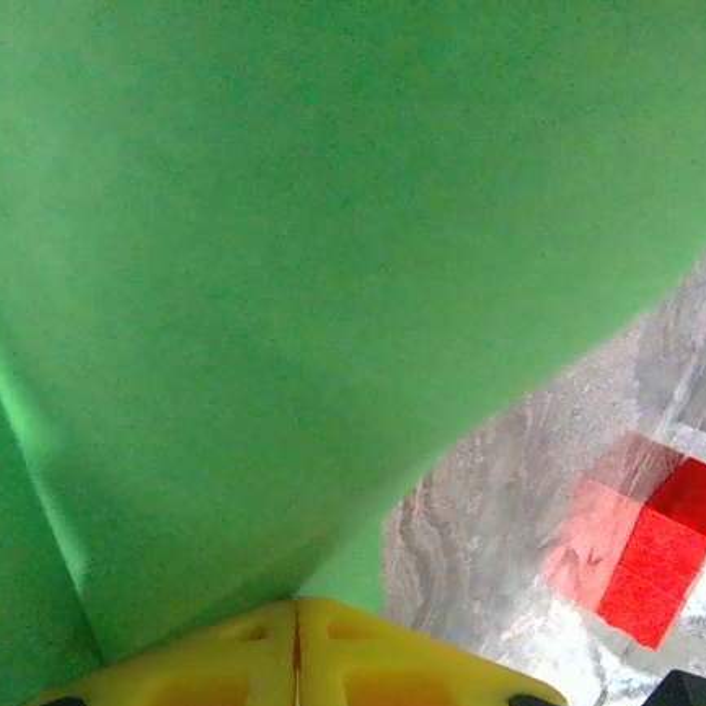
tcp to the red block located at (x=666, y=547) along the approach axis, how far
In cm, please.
roughly 17.4 cm
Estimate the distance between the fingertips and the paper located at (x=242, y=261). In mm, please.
roughly 58 mm
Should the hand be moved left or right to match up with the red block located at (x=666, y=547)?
right
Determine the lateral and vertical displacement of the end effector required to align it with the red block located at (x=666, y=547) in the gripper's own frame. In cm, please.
right 18.0 cm and down 12.5 cm
